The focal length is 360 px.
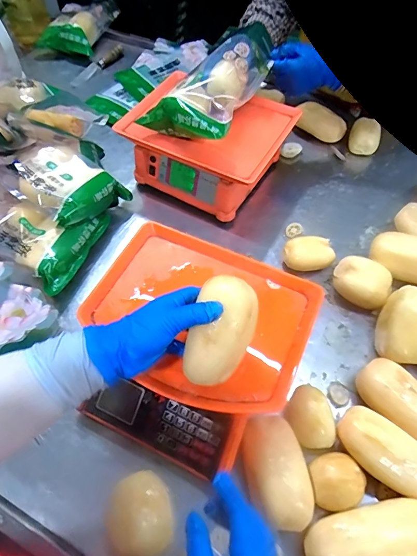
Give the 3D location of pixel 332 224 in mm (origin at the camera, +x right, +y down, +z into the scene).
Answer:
(252, -110, 743)

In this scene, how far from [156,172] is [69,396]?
51.1 centimetres

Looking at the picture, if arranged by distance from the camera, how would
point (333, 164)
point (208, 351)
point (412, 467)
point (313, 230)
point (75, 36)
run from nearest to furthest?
point (208, 351) < point (412, 467) < point (313, 230) < point (333, 164) < point (75, 36)

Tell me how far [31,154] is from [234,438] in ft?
1.930

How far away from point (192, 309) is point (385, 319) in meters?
0.361

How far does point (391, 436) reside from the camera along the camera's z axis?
0.455 meters

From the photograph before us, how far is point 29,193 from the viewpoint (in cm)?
63.1

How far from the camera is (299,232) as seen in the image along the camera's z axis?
28.39 inches

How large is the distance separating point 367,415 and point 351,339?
6.02 inches

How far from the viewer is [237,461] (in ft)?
1.596

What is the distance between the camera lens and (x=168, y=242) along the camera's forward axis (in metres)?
0.558

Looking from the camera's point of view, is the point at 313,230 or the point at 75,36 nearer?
the point at 313,230

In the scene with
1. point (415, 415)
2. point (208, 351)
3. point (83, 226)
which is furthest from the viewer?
point (83, 226)

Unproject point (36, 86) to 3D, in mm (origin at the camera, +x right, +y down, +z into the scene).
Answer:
(-380, -422, 803)

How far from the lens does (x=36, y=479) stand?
1.588 ft

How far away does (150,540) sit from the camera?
420mm

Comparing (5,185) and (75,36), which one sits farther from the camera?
(75,36)

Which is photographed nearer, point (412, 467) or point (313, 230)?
point (412, 467)

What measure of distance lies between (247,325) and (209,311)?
52mm

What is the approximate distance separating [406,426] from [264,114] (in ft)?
1.988

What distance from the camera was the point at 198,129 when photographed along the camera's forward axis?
0.630 meters

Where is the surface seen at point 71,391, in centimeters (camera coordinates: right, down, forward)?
(-13.1, 10.9, 34.9)

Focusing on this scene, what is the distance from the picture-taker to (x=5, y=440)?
1.102ft
